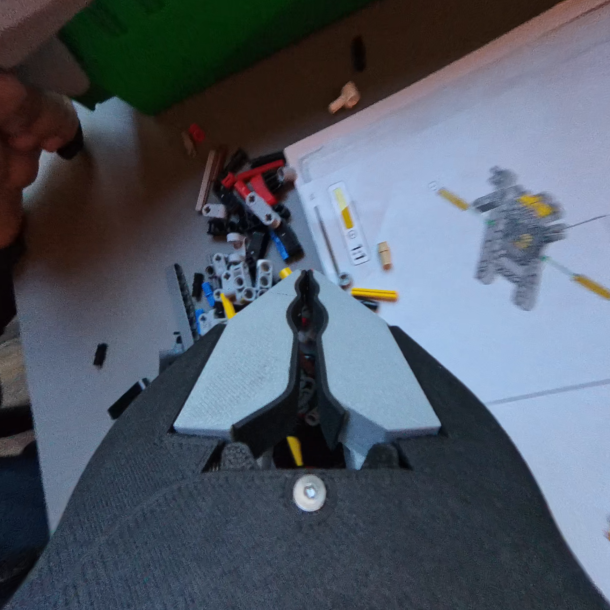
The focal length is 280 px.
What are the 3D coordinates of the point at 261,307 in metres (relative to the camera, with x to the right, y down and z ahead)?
(-0.016, 0.001, 0.105)

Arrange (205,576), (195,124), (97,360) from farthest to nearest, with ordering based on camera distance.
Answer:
1. (97,360)
2. (195,124)
3. (205,576)

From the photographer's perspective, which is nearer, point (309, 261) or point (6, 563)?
point (309, 261)

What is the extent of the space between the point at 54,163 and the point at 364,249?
27.2 centimetres

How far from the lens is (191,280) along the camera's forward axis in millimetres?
190

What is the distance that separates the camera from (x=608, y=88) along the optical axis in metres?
0.117

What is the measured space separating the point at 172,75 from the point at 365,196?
0.463ft

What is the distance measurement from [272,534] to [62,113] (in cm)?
26.2

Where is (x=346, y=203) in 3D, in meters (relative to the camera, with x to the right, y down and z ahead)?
(0.023, -0.056, 0.155)

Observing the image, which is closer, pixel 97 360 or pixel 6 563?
pixel 97 360

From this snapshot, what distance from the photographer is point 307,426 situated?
15.1cm

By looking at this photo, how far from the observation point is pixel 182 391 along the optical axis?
0.073 meters

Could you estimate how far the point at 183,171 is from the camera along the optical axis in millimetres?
193

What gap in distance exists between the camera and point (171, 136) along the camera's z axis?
197mm

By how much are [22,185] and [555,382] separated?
344 millimetres

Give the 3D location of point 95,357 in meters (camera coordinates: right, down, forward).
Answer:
(-0.154, 0.039, 0.210)

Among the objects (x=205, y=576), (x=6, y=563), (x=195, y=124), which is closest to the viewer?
(x=205, y=576)

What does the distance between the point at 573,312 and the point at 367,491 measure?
0.124 m

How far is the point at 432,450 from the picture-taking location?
6.1cm

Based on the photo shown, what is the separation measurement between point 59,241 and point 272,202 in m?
0.195

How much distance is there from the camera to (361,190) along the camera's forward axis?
0.153 metres

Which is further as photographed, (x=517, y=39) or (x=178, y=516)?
(x=517, y=39)

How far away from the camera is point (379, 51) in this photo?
0.150 m
